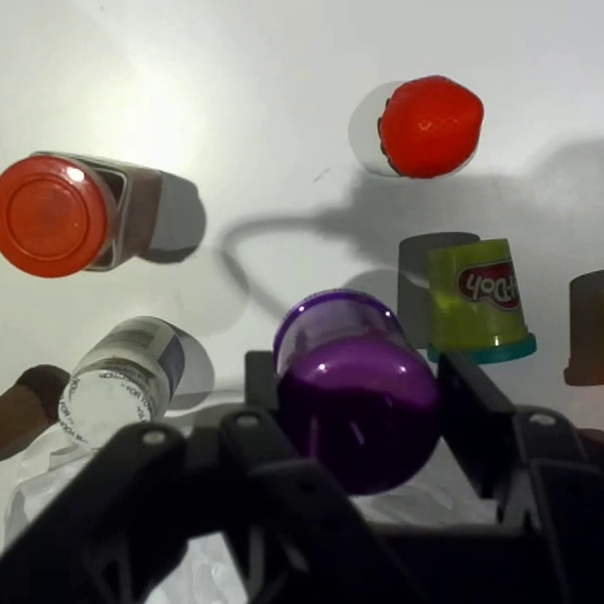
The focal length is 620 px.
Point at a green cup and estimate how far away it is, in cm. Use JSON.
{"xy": [476, 311], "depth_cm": 28.2}
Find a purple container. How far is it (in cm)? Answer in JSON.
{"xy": [357, 384], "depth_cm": 15.5}
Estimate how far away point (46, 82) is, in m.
0.316
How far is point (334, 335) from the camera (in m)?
0.165
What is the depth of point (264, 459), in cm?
11.0
